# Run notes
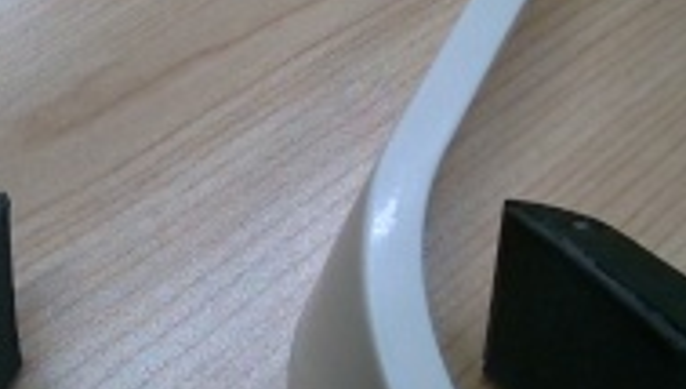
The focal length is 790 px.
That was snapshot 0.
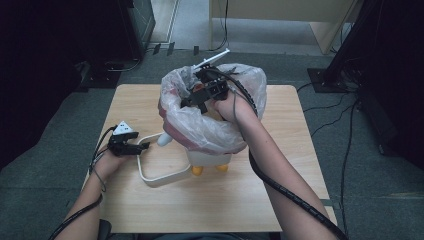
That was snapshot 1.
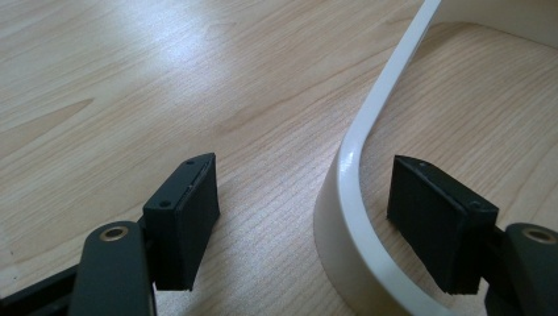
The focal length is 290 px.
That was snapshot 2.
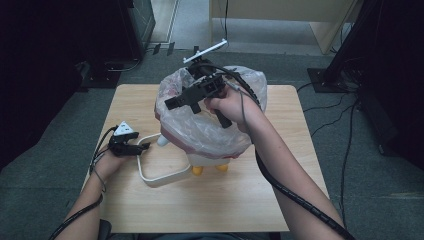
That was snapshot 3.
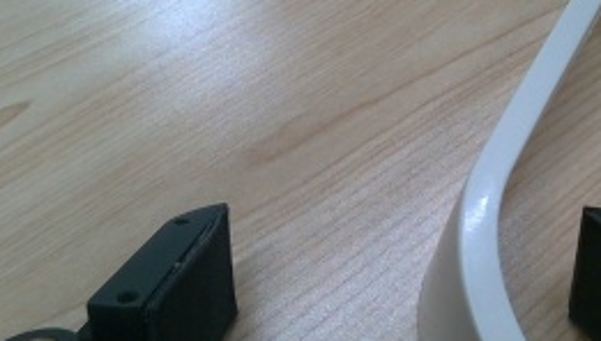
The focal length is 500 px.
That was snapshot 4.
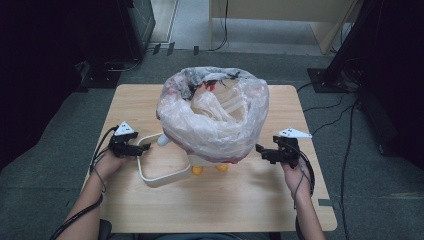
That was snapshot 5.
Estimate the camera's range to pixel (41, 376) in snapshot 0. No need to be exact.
10 centimeters
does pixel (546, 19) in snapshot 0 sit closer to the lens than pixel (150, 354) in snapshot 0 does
Nope
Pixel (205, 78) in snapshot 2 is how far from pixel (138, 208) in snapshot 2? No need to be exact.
7 centimeters
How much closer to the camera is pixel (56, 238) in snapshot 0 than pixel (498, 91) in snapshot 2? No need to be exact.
3 centimeters
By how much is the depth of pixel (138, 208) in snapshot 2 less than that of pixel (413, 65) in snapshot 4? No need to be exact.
3 centimeters
